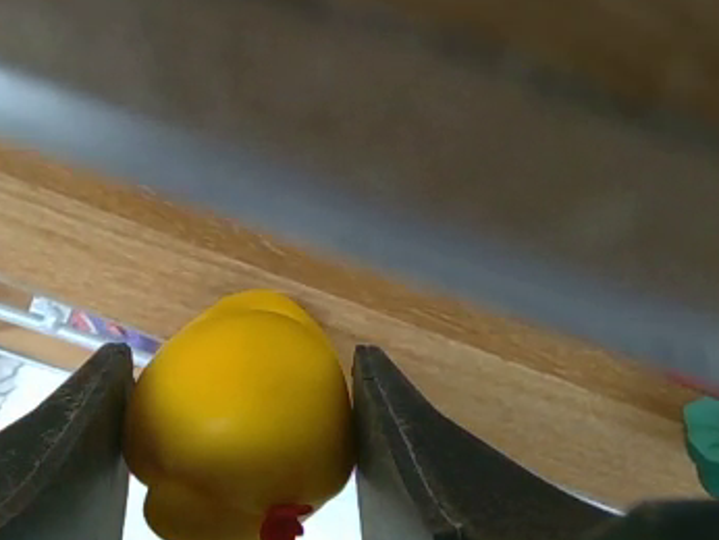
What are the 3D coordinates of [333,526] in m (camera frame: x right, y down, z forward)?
(-0.014, 0.130, 0.416)

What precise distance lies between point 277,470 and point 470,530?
0.185 feet

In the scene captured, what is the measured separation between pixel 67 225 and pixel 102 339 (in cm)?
2.8

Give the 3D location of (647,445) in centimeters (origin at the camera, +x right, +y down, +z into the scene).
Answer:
(6.2, 3.8, 18.5)

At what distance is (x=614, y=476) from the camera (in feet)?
0.598

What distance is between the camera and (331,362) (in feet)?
0.442

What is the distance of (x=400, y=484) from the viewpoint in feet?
0.279

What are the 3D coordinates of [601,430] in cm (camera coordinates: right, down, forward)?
(5.2, 3.5, 18.4)

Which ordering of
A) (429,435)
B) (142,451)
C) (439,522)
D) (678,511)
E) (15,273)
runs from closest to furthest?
1. (678,511)
2. (439,522)
3. (429,435)
4. (142,451)
5. (15,273)

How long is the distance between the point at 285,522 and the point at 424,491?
4.5 cm

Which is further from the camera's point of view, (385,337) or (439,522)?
(385,337)

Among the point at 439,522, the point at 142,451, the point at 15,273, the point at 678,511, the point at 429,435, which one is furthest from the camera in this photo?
the point at 15,273

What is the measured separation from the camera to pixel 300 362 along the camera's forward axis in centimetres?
12.9

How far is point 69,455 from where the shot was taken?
0.092 meters

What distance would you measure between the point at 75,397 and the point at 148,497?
0.075 feet

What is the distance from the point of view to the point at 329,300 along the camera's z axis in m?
0.181

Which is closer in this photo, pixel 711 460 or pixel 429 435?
pixel 429 435

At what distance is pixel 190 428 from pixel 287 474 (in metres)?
0.016

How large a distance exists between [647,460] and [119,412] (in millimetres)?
122

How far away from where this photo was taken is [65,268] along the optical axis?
175 mm

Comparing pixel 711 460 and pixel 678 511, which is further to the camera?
pixel 711 460

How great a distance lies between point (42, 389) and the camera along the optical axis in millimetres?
406

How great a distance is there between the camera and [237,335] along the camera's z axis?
0.129 meters
